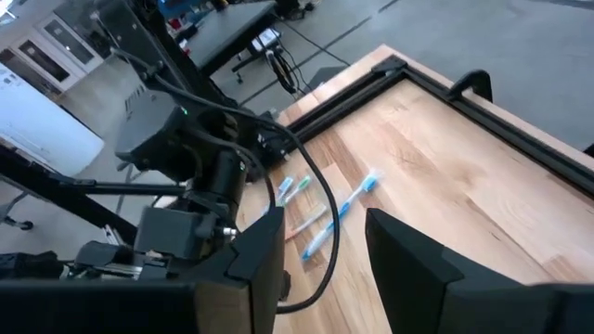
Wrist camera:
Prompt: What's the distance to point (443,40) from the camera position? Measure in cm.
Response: 214.4

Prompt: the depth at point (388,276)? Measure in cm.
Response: 8.4

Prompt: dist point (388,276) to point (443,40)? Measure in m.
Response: 2.486

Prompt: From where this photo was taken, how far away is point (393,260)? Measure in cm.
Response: 8.0

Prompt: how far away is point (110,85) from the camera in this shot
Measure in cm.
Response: 495.6

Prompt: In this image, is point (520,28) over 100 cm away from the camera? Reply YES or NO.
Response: YES

